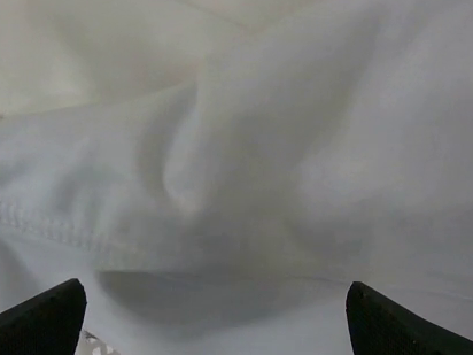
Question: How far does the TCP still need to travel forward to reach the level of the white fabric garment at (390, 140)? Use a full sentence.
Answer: The forward distance from the fingertips along the gripper's axis to the white fabric garment at (390, 140) is 0.076m.

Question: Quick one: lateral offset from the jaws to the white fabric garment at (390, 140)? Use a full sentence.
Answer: To be in line with the white fabric garment at (390, 140), the fingertips should slide 0.075m right.

